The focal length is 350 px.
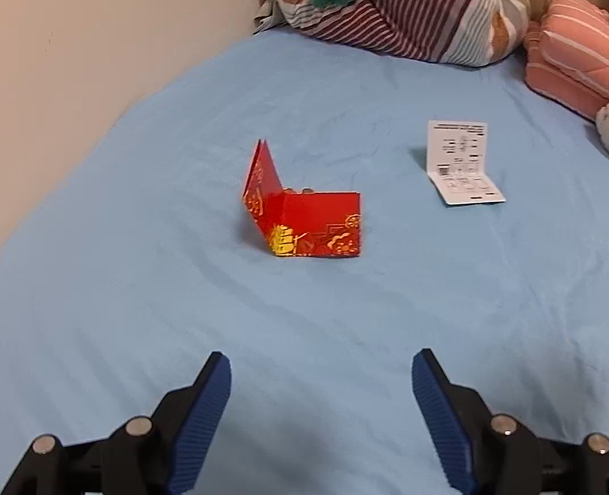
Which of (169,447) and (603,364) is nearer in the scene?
(169,447)

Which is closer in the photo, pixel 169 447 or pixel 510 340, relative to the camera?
pixel 169 447

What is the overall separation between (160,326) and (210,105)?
0.380 m

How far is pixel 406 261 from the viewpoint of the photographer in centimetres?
33.7

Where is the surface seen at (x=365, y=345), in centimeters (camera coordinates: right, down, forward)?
(5.3, 8.5, 29.2)

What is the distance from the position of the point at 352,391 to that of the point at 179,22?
0.699 metres

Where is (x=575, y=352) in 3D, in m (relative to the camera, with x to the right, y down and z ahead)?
(0.274, 0.102, 0.262)

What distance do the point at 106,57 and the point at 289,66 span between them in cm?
33.7

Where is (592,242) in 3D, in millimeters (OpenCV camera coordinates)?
(366, -13, 334)

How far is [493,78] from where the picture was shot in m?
0.567

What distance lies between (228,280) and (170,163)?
0.220 metres

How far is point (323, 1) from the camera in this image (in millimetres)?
571

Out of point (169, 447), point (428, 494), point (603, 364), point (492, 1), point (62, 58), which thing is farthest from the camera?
point (492, 1)

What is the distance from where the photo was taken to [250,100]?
52.7 centimetres

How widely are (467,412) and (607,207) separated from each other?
1.661 feet

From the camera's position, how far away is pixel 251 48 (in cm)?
66.1

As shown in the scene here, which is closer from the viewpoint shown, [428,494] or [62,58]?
[428,494]

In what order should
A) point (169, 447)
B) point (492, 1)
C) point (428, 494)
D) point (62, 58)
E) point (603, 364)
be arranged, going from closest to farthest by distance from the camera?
point (169, 447), point (428, 494), point (603, 364), point (62, 58), point (492, 1)

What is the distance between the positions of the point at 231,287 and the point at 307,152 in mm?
206

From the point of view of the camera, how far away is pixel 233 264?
1.145 ft

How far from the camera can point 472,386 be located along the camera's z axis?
261 millimetres

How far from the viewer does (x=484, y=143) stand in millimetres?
398

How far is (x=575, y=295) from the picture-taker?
298mm
